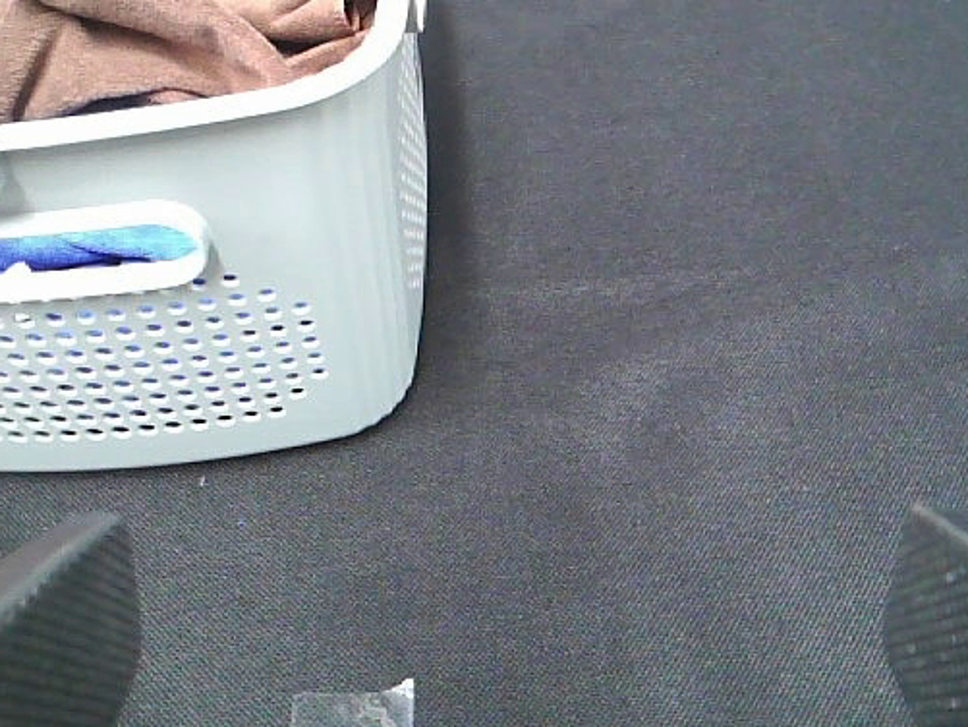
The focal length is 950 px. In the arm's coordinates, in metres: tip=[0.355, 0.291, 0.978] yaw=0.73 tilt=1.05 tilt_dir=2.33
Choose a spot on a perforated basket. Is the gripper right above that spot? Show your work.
Perforated basket: at (317, 236)
Spot straight below the gripper: below the image
Error right in the image ≈ -0.069 m
Error up in the image ≈ 0.175 m
Image right, in the arm's axes = (cos(yaw), sin(yaw)) = (cos(0.73), sin(0.73)) = (0.745, 0.667)
Image up, in the arm's axes = (-sin(yaw), cos(yaw)) = (-0.667, 0.745)
Move = error right · image right + error up · image up = -0.069 · (0.745, 0.667) + 0.175 · (-0.667, 0.745) = (-0.168, 0.084) m
Goal = tip + move = (0.355, 0.291) + (-0.168, 0.084) = (0.187, 0.375) m
Length of the move = √((-0.168)² + 0.084²) = 0.188 m
Lined up (within 0.02 m)? 0.188 ≥ 0.02, so no
